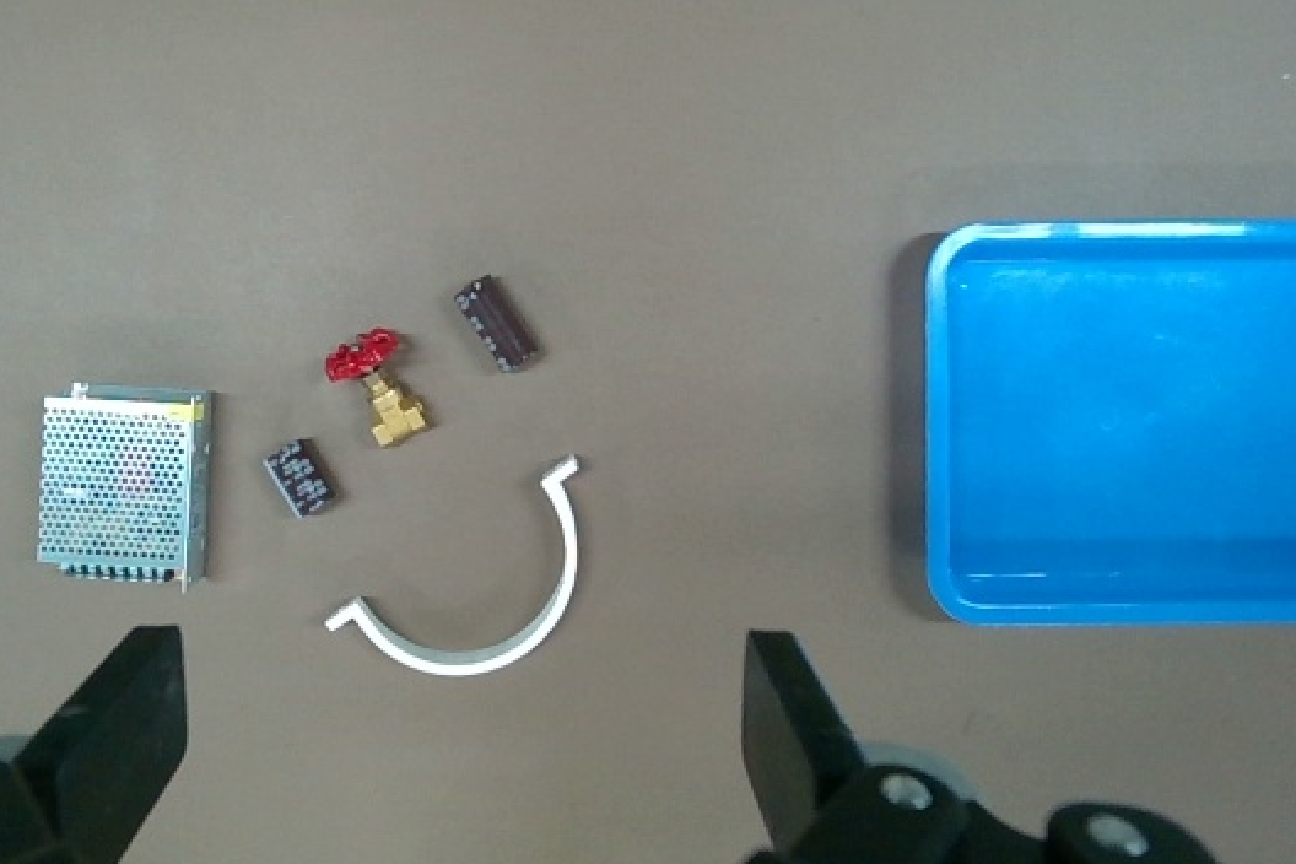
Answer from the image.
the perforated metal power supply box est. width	10.7cm.
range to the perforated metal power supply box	61.7cm.
